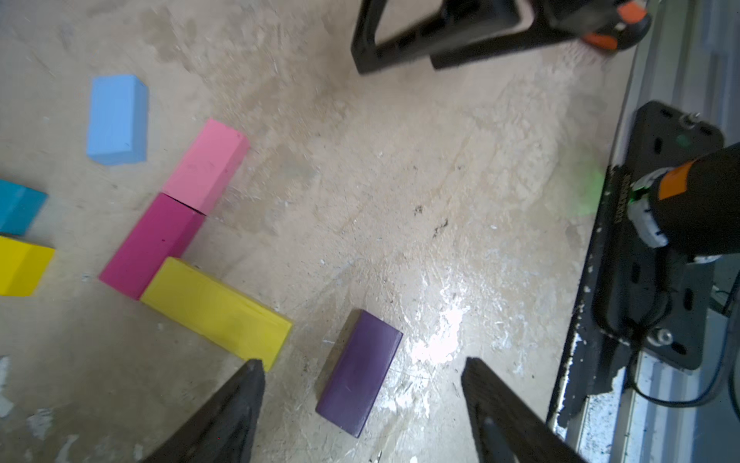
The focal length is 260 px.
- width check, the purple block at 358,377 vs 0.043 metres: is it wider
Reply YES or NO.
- NO
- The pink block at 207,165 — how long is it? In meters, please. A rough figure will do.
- About 0.06 metres, I think.
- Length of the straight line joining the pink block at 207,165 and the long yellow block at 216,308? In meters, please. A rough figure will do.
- ~0.09 metres
